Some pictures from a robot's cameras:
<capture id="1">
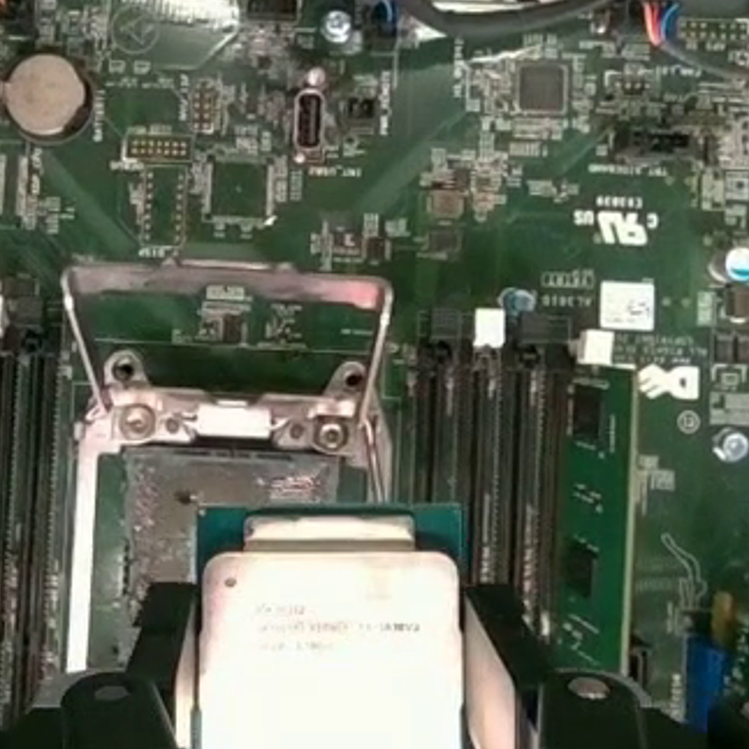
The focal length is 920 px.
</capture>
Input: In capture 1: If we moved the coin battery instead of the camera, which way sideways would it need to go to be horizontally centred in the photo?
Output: Right.
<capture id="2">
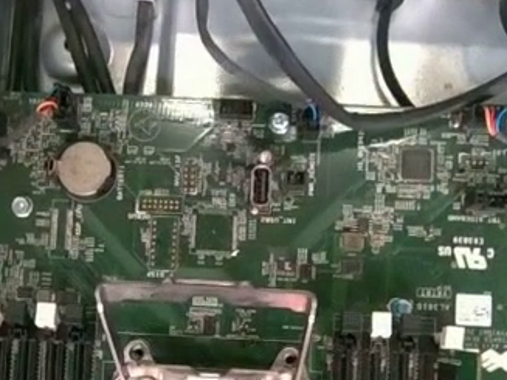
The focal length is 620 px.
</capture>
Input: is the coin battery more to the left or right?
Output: Left.
